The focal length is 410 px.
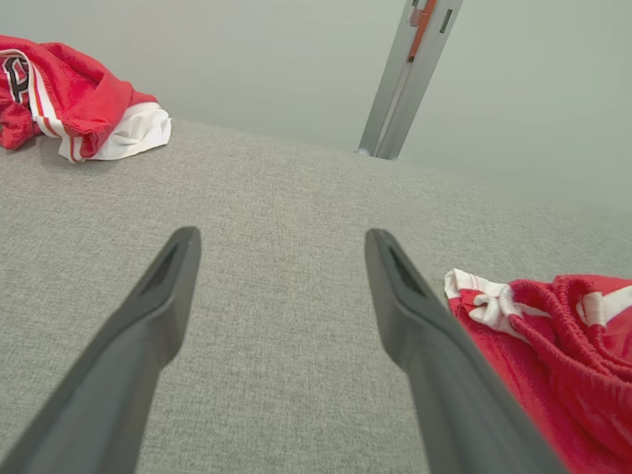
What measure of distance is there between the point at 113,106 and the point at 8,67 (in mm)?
97

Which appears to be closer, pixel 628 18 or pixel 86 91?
pixel 86 91

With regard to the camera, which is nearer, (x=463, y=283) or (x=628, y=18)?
(x=463, y=283)

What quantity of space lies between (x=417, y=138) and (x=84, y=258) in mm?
646

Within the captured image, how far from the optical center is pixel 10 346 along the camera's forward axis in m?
0.18

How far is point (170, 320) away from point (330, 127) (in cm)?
70.6

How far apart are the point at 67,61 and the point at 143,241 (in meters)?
0.22

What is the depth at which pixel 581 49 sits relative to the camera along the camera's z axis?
0.67m

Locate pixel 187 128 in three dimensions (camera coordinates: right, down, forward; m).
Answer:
(-0.133, -0.113, 0.409)

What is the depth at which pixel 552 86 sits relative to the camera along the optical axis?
2.326 ft

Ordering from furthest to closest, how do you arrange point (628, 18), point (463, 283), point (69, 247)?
1. point (628, 18)
2. point (463, 283)
3. point (69, 247)

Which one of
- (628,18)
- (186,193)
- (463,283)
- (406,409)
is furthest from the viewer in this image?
(628,18)

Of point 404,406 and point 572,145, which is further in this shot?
point 572,145

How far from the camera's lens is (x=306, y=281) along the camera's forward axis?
0.27 metres

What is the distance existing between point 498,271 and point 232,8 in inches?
21.84

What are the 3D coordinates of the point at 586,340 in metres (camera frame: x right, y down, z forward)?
(0.132, 0.051, 0.216)

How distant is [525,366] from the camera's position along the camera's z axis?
9.35 inches

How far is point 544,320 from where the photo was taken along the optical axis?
23.9 centimetres

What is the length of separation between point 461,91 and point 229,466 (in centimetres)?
69.6

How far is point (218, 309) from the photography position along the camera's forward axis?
0.23 meters

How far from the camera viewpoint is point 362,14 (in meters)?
0.64

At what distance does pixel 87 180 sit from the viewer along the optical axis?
29.3 cm

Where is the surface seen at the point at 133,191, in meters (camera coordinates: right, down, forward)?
(-0.137, -0.034, 0.294)
